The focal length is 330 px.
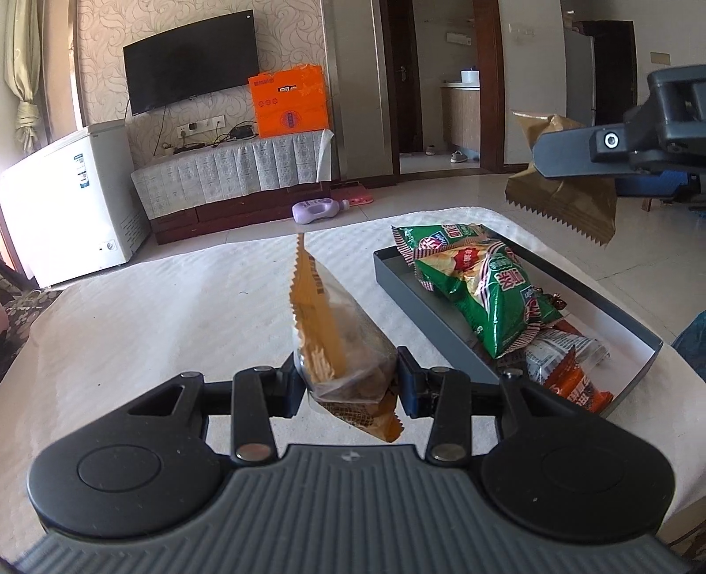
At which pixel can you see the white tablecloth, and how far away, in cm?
(177, 318), 38.8 cm

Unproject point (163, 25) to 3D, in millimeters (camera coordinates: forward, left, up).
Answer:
(1473, 1305, 1732)

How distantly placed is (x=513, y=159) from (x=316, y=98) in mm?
1876

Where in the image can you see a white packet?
(561, 349)

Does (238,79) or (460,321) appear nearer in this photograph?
(460,321)

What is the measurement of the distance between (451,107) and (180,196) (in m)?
2.90

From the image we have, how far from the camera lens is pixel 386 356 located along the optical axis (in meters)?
0.13

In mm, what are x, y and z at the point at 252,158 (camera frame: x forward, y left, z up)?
(1724, 572, 675)

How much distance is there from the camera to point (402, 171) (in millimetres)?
2678

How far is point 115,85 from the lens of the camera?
62.40 inches

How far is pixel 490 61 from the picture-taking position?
7.001 ft

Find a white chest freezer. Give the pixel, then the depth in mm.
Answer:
[75,194], 1340 mm

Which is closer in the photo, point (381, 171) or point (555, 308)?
point (555, 308)

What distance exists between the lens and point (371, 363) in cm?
12.7

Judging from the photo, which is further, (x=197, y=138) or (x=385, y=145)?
(x=385, y=145)

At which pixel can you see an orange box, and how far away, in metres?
(289, 102), 1.615 metres

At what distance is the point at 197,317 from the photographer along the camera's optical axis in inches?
15.17

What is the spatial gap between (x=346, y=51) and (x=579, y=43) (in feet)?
8.07

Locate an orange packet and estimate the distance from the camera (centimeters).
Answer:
[578, 389], 18.2 centimeters

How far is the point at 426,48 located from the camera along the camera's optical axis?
2998mm

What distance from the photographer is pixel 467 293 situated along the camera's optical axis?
28.0 centimetres

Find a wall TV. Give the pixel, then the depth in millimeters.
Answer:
(190, 75), 1673 millimeters

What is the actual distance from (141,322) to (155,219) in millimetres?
1732
